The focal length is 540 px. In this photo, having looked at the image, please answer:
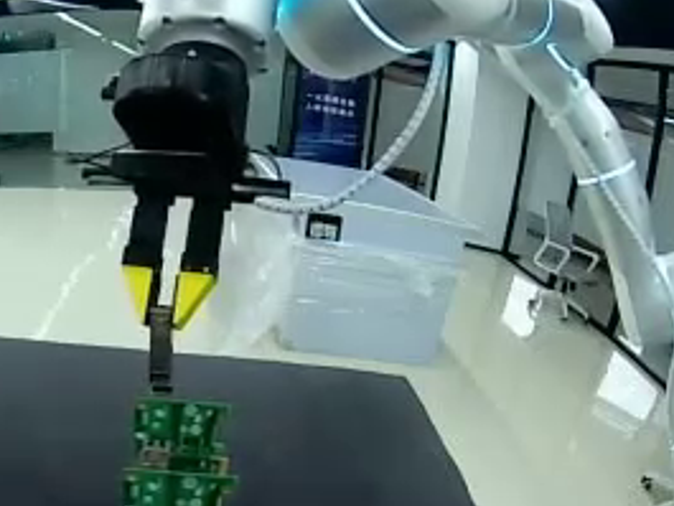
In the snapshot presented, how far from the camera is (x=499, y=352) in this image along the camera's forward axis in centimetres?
321.3

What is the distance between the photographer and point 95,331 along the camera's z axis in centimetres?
232.6

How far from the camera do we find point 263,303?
268.0cm

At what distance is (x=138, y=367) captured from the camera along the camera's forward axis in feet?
2.15

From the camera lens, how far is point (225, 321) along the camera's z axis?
267.6 centimetres

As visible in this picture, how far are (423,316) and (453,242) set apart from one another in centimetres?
38.8

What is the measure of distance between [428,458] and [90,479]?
15.38 inches

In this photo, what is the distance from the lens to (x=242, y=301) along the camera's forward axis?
2.92m

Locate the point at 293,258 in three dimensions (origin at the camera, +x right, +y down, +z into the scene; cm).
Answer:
(-19.2, 2.4, 238.7)

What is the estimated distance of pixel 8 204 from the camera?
4393 mm

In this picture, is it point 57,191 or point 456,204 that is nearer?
point 57,191

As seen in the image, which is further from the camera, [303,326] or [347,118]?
[347,118]

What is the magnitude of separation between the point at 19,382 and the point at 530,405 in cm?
255.2

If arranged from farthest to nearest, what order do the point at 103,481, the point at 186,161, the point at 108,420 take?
the point at 108,420, the point at 103,481, the point at 186,161

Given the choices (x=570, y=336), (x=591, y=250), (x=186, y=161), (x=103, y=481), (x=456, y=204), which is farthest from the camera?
(x=456, y=204)

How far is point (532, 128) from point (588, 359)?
293.7cm

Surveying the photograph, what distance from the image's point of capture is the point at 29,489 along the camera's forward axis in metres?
0.39

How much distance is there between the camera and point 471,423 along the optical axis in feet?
7.39

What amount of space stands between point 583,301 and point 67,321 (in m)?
4.45

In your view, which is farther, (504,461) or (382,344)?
(382,344)

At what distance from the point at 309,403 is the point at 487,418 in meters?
1.91

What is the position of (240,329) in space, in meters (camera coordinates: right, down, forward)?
(-0.478, 0.377, 2.596)

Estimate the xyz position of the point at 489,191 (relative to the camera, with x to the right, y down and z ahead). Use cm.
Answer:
(168.4, -72.7, 570.8)
